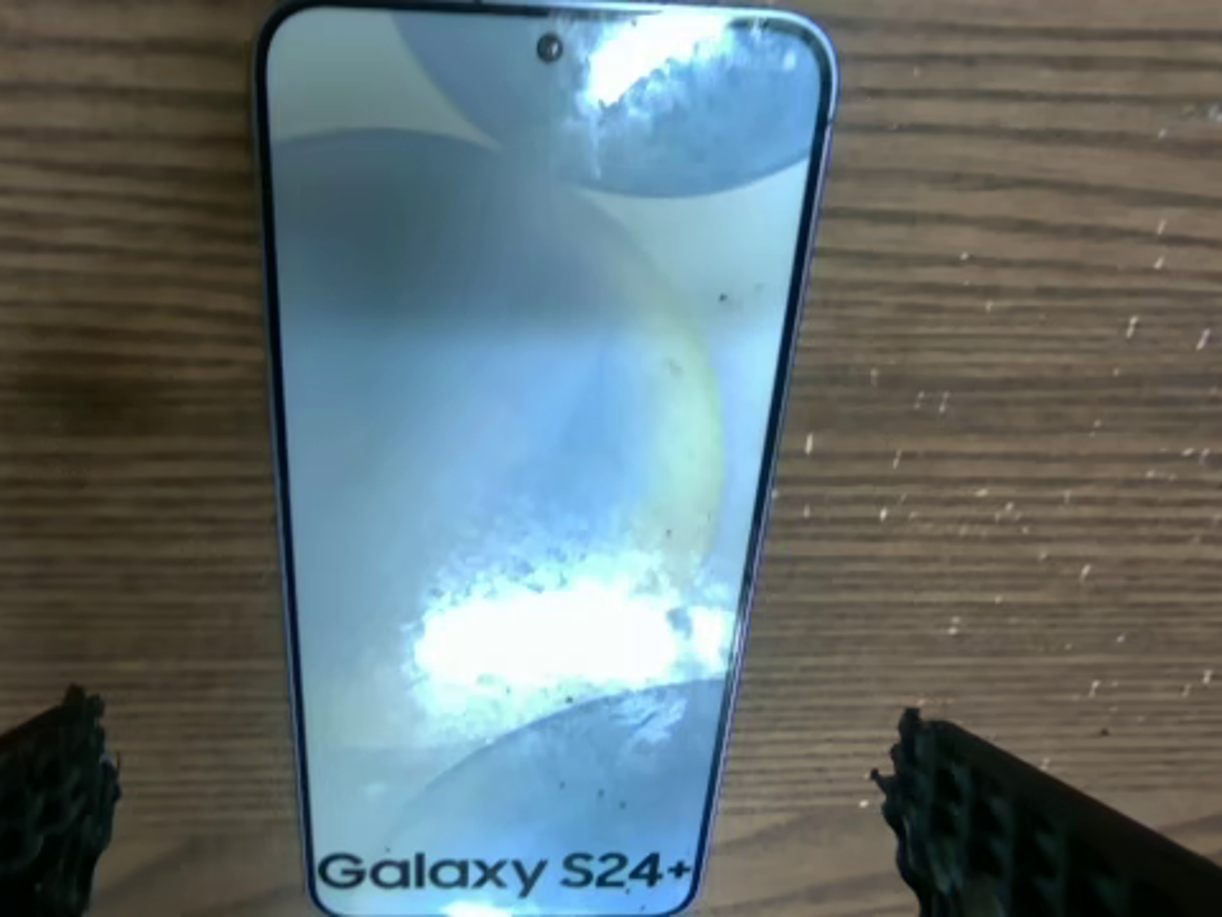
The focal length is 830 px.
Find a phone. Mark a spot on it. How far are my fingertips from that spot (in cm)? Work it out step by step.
Where the fingertips would meet: at (500, 752), depth ≈ 9.5 cm
Phone: at (543, 164), depth ≈ 10.8 cm
Forward = object depth - fingertip depth = 10.8 - 9.5 = 1.3 cm
Right of the fingertips ≈ 0.5 cm
Down from the fingertips ≈ -7.2 cm
Distance = sqrt(forward^2 + right^2 + down^2) = sqrt(1.3^2 + 0.5^2 + (-7.2)^2) = 7.3 cm
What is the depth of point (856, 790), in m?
0.162
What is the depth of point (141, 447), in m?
0.129
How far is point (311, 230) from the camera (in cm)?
11.0
